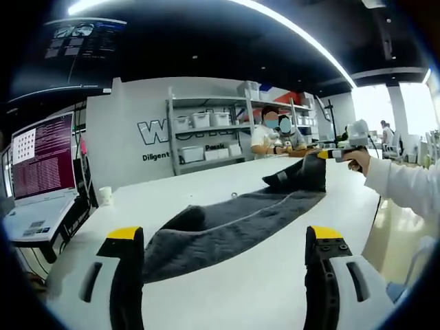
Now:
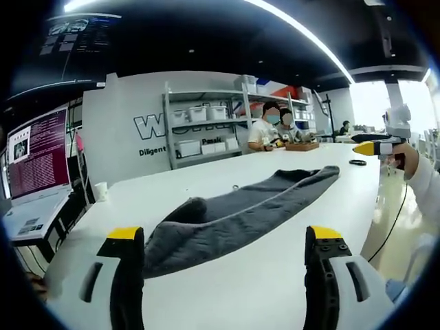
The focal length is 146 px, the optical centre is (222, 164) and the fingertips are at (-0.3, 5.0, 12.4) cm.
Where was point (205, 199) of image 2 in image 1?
[203, 207]
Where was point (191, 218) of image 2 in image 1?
[190, 225]
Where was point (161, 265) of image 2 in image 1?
[160, 271]
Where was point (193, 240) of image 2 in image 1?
[191, 248]
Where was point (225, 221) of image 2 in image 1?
[222, 229]
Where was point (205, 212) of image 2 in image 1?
[204, 220]
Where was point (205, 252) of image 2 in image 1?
[202, 259]
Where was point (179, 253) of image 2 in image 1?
[177, 260]
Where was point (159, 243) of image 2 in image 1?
[157, 250]
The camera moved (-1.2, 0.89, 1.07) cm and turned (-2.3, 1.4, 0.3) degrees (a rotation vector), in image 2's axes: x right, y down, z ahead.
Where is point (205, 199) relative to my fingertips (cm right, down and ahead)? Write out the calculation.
Match in image 1: (203, 207)
Lens distortion: small
Corrected for the turn = (203, 207) rotated by (2.3, -1.4, -0.3) degrees = (200, 201)
Shift in x = 200 - 205 = -5 px, too small to triangulate
Depth: about 33.1 cm
Right of the camera: about -4.1 cm
Down from the camera: about 8.2 cm
From the fingertips = (right, down, depth) - fingertips = (-4.1, 8.2, 33.1) - (-0.3, 5.0, 12.4) = (-3.8, 3.2, 20.7) cm
Would the fingertips close on that exact spot? no
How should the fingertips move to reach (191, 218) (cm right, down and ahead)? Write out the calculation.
Match in image 1: (190, 225)
Lens distortion: small
Corrected for the turn = (190, 225) rotated by (2.3, -1.4, -0.3) degrees = (187, 219)
Shift in x = 187 - 191 = -4 px, too small to triangulate
Depth: about 31.1 cm
Right of the camera: about -7.1 cm
Down from the camera: about 12.2 cm
From the fingertips = (right, down, depth) - fingertips = (-7.1, 12.2, 31.1) - (-0.3, 5.0, 12.4) = (-6.8, 7.2, 18.7) cm
Would the fingertips close on that exact spot? no
